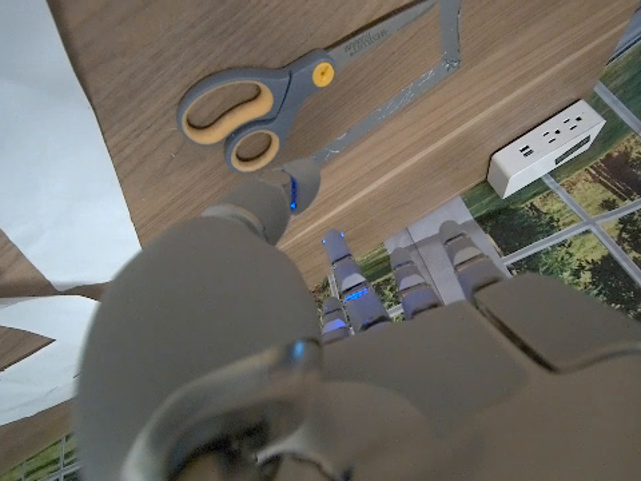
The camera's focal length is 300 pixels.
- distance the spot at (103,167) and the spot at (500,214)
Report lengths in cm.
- 51.2 centimetres
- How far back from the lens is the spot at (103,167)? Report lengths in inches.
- 8.8 inches
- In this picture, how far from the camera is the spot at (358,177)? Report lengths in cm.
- 35.2 centimetres
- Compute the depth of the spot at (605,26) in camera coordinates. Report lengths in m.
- 0.305 metres
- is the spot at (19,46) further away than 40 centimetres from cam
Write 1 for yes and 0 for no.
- 0
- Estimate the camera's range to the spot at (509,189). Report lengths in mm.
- 442 millimetres
